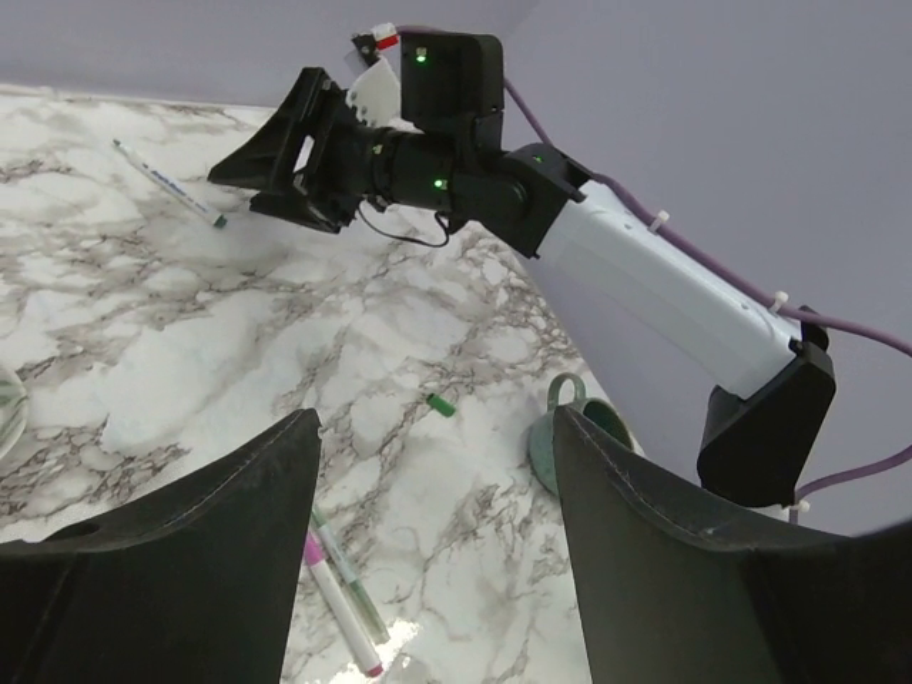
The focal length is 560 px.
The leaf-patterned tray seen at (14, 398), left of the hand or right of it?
Left
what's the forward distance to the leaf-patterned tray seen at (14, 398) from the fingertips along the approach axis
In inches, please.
4.5 inches
